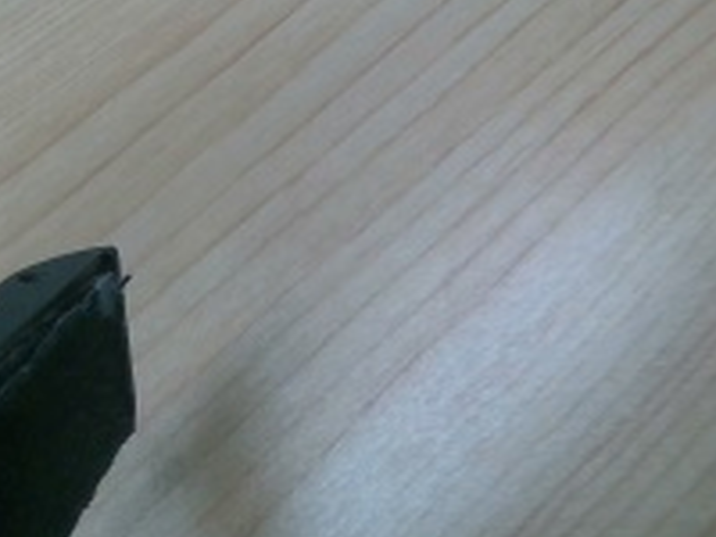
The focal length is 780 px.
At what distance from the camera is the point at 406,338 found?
0.139 m

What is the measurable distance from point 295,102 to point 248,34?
21mm

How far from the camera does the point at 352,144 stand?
15.5 centimetres

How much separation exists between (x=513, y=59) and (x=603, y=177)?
32mm

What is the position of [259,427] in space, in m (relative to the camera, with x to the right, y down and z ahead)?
(-0.017, 0.027, 0.136)

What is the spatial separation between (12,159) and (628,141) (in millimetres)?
124

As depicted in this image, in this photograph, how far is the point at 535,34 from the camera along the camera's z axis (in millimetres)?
159

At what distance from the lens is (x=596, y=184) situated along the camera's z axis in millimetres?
145

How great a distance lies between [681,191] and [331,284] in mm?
68

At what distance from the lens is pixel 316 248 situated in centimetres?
14.7

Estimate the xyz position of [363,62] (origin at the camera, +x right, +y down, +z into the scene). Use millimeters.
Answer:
(1, -43, 162)

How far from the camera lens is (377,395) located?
136 millimetres

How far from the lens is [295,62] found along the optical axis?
16.3 centimetres

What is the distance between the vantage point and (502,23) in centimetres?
16.1

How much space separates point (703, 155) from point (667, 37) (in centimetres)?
2.8

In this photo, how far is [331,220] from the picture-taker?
0.149m

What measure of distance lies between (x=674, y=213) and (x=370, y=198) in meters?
0.057

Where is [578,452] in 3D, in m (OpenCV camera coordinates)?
(0.036, 0.030, 0.128)
